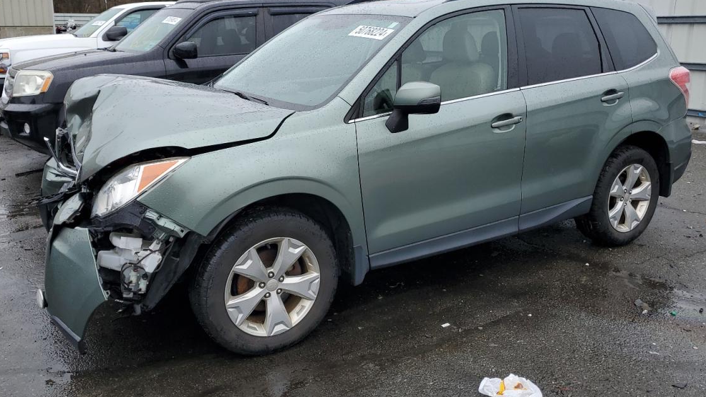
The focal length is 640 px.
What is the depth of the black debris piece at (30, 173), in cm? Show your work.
Endpoints: (15, 175), (43, 169)
True size ≈ 33.3 cm
Apparent size = √((43 − 15)² + (175 − 169)²) = 29 px
Distance = focal length × true size / apparent size = 640 × 33.3 / 29 = 734.9 cm
